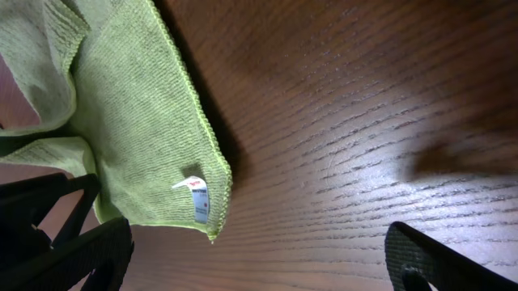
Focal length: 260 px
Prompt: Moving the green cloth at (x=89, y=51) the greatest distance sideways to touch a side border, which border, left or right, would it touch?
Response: Right.

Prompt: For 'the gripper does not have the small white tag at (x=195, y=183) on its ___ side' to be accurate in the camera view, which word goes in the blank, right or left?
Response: Right.

